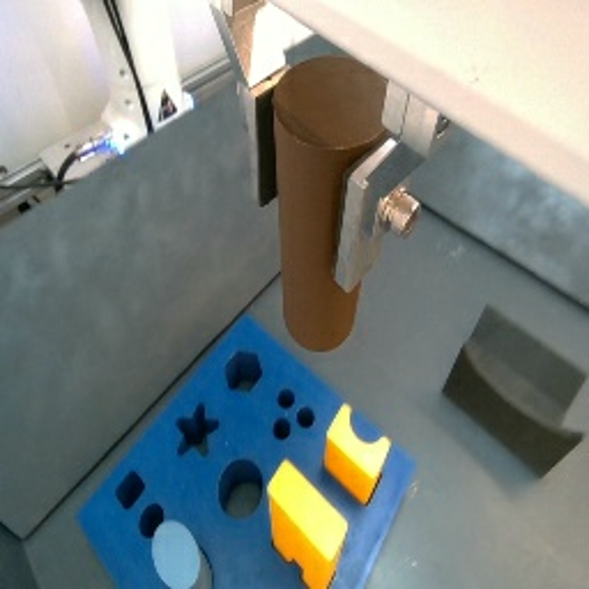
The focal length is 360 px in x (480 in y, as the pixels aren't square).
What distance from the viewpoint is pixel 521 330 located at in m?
0.443

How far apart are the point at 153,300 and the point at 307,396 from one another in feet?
0.676

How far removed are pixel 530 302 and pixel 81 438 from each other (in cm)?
59.6

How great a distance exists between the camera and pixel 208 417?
37.6 centimetres

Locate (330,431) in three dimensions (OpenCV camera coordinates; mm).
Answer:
(37, 88, 313)

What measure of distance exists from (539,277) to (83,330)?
0.614 meters

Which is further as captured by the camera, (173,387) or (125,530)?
(173,387)

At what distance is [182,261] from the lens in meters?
0.458

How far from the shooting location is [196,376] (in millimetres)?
402

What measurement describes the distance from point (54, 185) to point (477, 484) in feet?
2.354

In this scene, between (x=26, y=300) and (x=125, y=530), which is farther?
(x=26, y=300)

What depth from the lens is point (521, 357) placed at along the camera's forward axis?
443mm

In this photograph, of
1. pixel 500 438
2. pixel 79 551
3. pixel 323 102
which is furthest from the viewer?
pixel 500 438

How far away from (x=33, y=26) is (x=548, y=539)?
3.265 feet

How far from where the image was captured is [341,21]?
0.257 ft

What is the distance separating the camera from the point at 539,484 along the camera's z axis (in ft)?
1.266

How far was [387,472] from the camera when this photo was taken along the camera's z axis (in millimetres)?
345

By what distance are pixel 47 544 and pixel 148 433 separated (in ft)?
0.427

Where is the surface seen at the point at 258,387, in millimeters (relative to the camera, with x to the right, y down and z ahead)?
(-31, 74, 393)

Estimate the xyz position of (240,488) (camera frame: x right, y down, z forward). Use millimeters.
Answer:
(-50, 152, 378)

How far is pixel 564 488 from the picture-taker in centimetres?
38.3

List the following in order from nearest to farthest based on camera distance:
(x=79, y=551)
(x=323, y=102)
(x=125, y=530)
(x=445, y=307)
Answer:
1. (x=323, y=102)
2. (x=125, y=530)
3. (x=79, y=551)
4. (x=445, y=307)

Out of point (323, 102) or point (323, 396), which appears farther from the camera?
point (323, 396)
